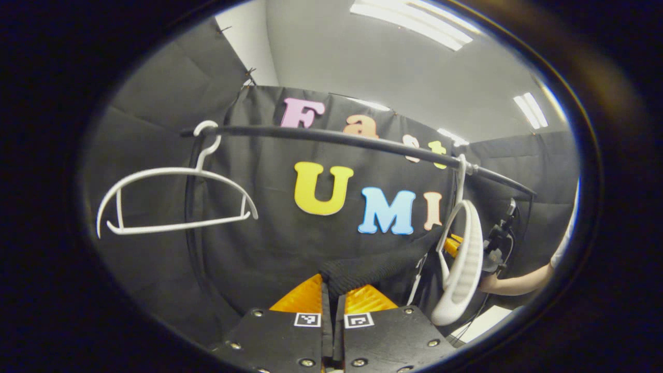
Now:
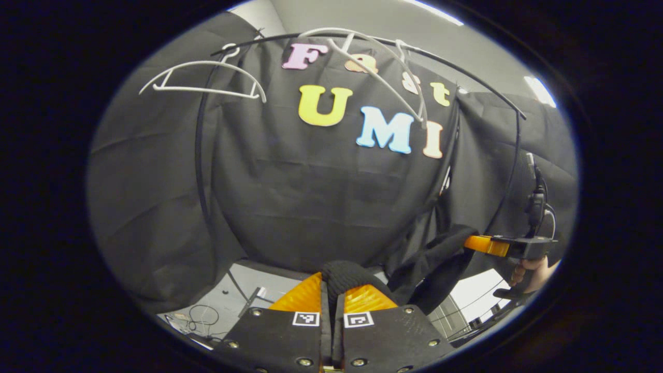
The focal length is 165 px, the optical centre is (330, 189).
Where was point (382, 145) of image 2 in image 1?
[384, 229]
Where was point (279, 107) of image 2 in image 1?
[273, 190]
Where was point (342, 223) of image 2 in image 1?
hidden
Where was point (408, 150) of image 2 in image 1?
[410, 230]
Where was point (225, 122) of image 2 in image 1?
[211, 203]
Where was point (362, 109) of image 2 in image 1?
[363, 191]
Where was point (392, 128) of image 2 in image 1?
[395, 210]
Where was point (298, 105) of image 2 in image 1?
[294, 190]
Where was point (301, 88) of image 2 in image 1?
[297, 166]
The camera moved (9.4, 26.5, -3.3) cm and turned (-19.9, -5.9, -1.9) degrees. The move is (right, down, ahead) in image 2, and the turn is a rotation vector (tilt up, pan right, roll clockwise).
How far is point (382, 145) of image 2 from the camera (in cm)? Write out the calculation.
In image 1: (384, 229)
Lens distortion: too large to triangulate
Estimated depth: about 96.8 cm
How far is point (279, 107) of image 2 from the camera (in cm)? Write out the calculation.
In image 1: (273, 190)
Lens distortion: too large to triangulate
Estimated depth: about 85.3 cm
